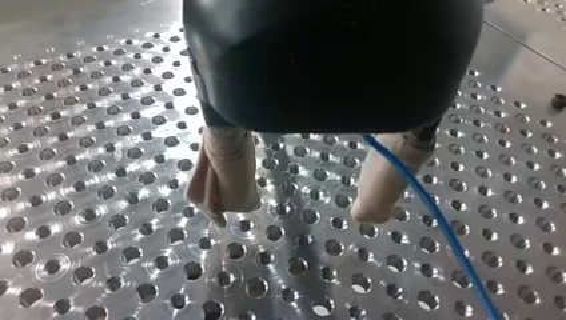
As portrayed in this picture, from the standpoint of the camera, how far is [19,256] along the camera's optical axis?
0.564 feet

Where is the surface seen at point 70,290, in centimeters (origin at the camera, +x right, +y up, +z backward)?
(-8.7, -4.7, -16.3)

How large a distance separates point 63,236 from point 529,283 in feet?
0.68

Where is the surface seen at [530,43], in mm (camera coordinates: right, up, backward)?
(191, 102, -320)

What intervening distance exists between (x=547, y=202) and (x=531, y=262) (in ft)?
0.14

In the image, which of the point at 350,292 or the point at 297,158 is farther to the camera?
the point at 297,158

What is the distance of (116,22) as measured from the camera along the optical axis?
304 millimetres

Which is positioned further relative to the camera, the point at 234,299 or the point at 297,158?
the point at 297,158

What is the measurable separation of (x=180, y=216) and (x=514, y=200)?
169mm

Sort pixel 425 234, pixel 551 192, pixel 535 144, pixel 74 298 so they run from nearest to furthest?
pixel 74 298
pixel 425 234
pixel 551 192
pixel 535 144

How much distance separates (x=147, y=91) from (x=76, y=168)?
70mm

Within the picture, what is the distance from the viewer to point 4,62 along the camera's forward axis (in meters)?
0.26

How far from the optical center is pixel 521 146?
0.24 metres

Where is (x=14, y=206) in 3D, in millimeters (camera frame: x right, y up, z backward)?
(-127, -15, -188)

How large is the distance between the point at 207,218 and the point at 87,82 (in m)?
0.13

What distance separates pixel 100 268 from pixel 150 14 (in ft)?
0.72

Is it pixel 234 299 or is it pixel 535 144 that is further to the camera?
pixel 535 144

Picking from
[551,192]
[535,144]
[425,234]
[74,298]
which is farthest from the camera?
[535,144]

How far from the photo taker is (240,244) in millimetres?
182

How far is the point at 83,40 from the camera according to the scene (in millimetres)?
285

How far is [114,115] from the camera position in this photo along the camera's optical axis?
0.23m

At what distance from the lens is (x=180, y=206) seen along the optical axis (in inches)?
7.67

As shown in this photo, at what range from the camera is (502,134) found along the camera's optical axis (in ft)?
0.80
